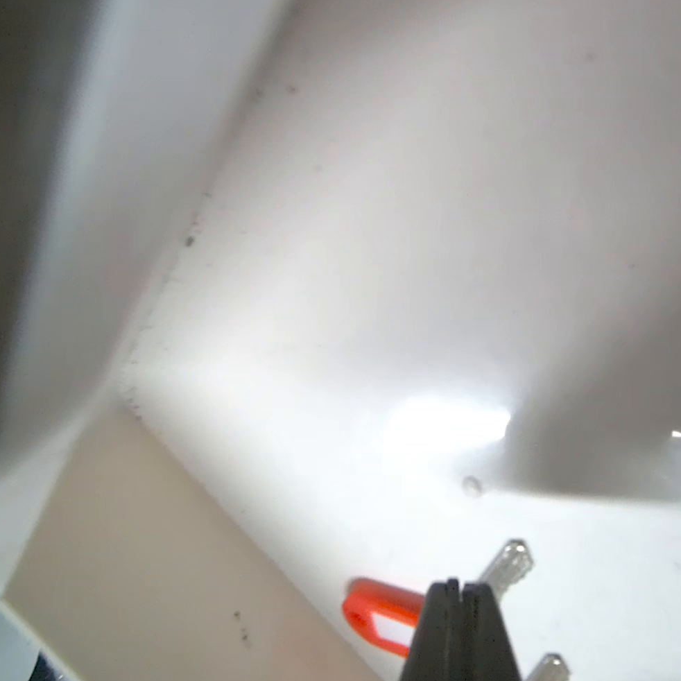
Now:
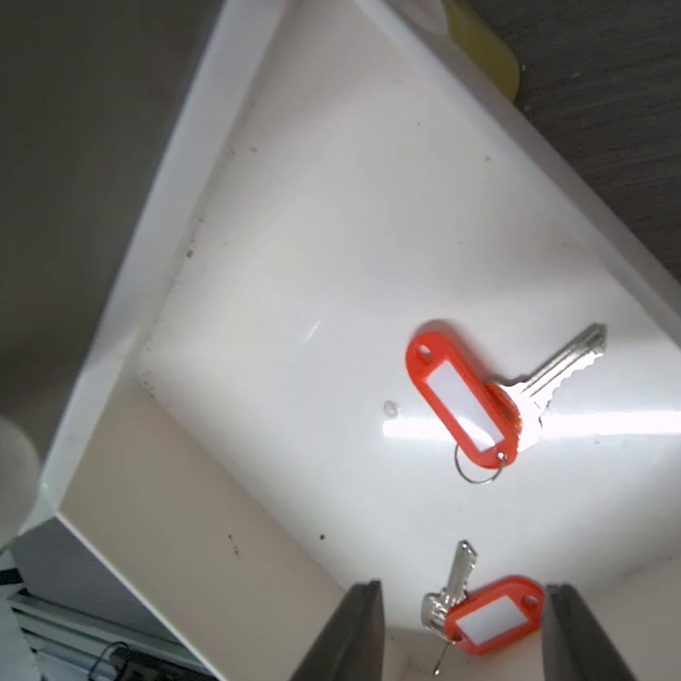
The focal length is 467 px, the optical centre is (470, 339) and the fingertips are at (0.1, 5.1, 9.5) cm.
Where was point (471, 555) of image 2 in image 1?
[562, 673]
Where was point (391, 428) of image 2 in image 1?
[471, 508]
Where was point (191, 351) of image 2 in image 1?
[192, 373]
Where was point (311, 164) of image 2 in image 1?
[379, 113]
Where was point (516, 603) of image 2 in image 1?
out of view
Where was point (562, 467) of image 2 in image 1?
out of view
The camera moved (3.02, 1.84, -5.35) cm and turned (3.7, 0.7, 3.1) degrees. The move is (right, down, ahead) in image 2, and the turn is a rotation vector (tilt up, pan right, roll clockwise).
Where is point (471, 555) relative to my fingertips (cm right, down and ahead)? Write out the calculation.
In image 1: (562, 673)
Lens distortion: small
Corrected for the turn = (562, 673) rotated by (-3.7, -0.7, -3.1) degrees = (580, 714)
Disparity in y = 714 - 555 = 159 px
Pixels from centre = 714 - 339 = 375 px
Depth = (focal length × move down - pixels from centre × move ahead) / disparity = (467 × 1.84 - 375 × (-5.35)) / 159 = (859.28 - (-2006.25)) / 159 = 2865.53 / 159 = 18.0 cm
Right of the camera ≈ 0.0 cm
Down from the camera ≈ 7.8 cm
Offset = (right, down, depth) - fingertips = (0.0, 7.8, 18.0) - (0.1, 5.1, 9.5) = (-0.1, 2.7, 8.5) cm
Would the fingertips close on that exact spot? no
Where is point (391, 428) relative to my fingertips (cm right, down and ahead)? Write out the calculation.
In image 1: (471, 508)
Lens distortion: small
Corrected for the turn = (471, 508) rotated by (-3.7, -0.7, -3.1) degrees = (475, 543)
Disparity in y = 543 - 428 = 115 px
Pixels from centre = 543 - 339 = 204 px
Depth = (focal length × move down - pixels from centre × move ahead) / disparity = (467 × 1.84 - 204 × (-5.35)) / 115 = (859.28 - (-1091.4)) / 115 = 1950.68 / 115 = 17.0 cm
Right of the camera ≈ -2.9 cm
Down from the camera ≈ 3.0 cm
Offset = (right, down, depth) - fingertips = (-2.9, 3.0, 17.0) - (0.1, 5.1, 9.5) = (-3.0, -2.1, 7.5) cm
Would the fingertips close on that exact spot? no
